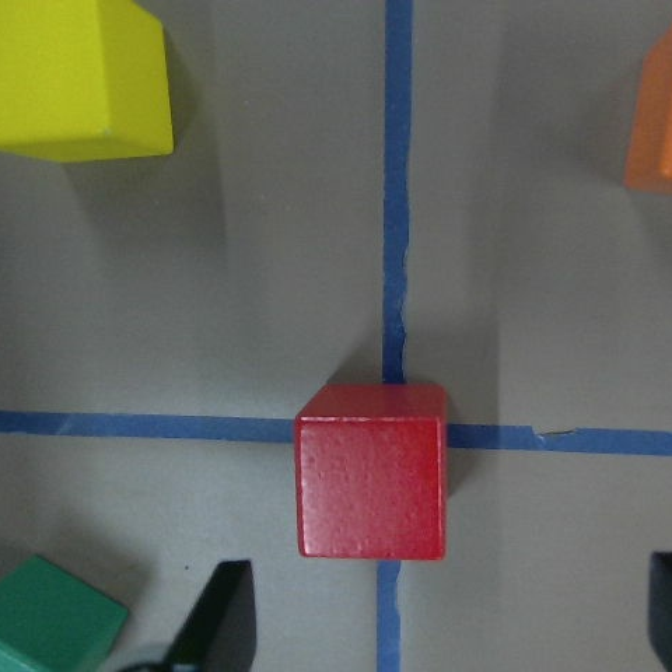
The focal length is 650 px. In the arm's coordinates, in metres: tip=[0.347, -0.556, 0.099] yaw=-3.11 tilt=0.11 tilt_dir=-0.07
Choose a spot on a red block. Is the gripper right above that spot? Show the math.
Red block: pixel (370, 441)
Where the gripper would land: (457, 463)
Offset right in the picture ≈ -0.026 m
Offset up in the picture ≈ 0.021 m
Picture right, in the arm's axes = (cos(yaw), sin(yaw)) = (cos(-3.11), sin(-3.11)) = (-1.000, -0.032)
Picture up, in the arm's axes = (-sin(yaw), cos(yaw)) = (0.032, -1.000)
Move = offset right × picture right + offset up × picture up = -0.026 × (-1.000, -0.032) + 0.021 × (0.032, -1.000) = (0.027, -0.020) m
Goal = tip + move = (0.347, -0.556) + (0.027, -0.020) = (0.374, -0.576) m
Distance to move = √(0.027² + (-0.020)²) = 0.034 m
Lined up (within 0.02 m)? 0.034 ≥ 0.02, so no
